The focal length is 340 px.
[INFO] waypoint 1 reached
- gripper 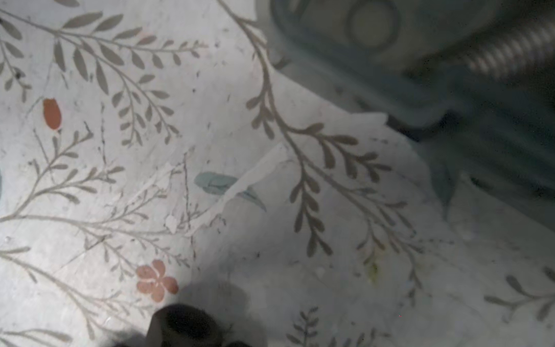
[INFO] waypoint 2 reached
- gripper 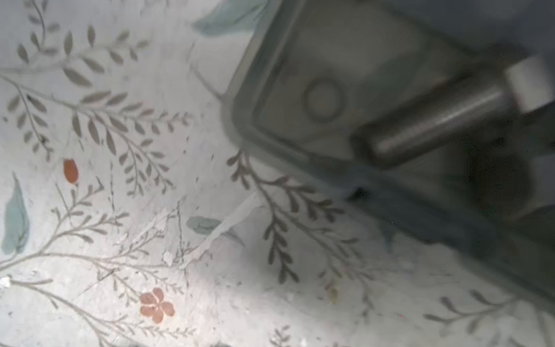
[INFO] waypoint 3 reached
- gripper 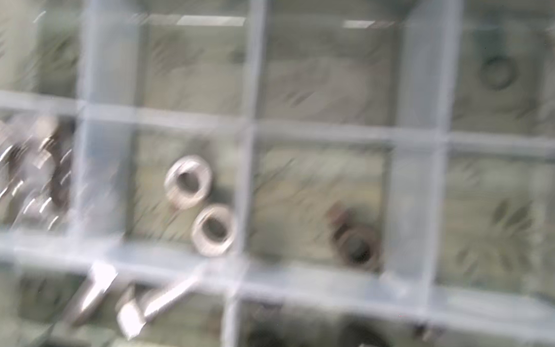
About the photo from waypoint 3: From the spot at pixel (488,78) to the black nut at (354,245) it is 10.5 cm.
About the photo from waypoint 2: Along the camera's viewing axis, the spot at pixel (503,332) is 14.9 cm out.
